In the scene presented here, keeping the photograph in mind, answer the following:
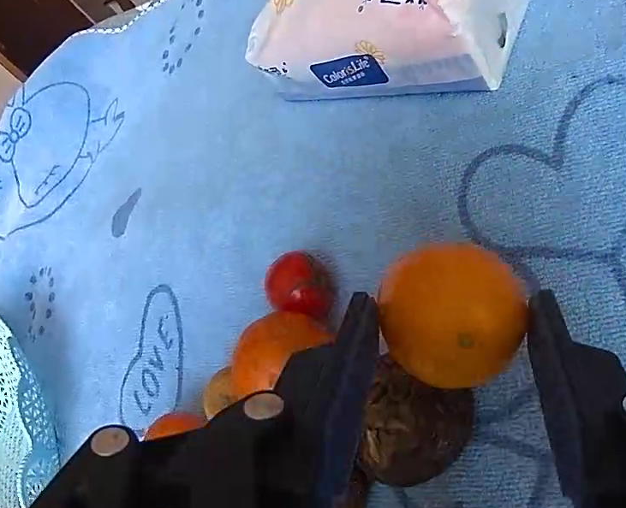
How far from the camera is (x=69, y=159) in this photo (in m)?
0.45

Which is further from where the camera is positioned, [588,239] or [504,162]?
[504,162]

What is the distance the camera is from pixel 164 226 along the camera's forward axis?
30.4 cm

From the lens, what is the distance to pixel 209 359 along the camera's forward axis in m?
0.24

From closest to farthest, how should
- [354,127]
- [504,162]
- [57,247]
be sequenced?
1. [504,162]
2. [354,127]
3. [57,247]

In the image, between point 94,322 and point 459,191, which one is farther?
point 94,322

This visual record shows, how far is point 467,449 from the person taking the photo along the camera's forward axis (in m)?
0.15

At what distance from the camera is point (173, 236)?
29.4 cm

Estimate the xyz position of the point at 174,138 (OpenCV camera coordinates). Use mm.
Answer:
(-97, -74, 346)

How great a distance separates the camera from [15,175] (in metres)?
0.44

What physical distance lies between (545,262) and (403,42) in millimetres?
96

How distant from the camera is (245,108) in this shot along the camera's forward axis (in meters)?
0.30

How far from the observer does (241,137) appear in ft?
0.95

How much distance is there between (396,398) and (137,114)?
357 millimetres

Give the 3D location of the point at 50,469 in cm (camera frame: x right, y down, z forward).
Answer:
(-16.4, 13.1, 26.9)

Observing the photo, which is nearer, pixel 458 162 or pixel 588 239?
pixel 588 239

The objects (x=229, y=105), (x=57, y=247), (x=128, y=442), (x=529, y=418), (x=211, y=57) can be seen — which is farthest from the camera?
(x=57, y=247)

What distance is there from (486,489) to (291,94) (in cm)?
20.2

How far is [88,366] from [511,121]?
282mm

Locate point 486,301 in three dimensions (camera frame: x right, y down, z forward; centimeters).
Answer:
(3.6, 1.0, 10.6)

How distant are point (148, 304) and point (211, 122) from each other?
11.7 cm

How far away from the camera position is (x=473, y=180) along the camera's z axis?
0.578 feet

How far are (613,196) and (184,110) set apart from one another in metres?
0.29
